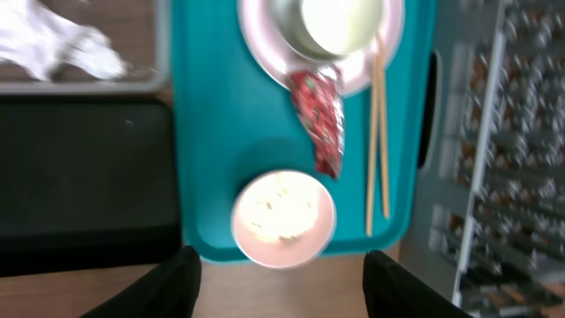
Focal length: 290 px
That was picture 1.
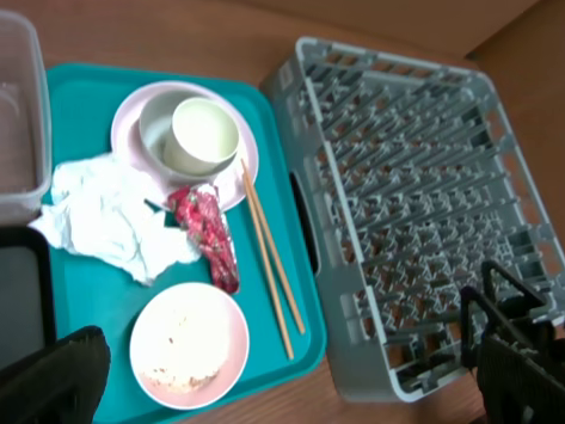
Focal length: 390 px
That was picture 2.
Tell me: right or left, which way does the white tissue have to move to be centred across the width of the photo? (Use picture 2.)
right
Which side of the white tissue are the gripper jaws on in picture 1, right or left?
right
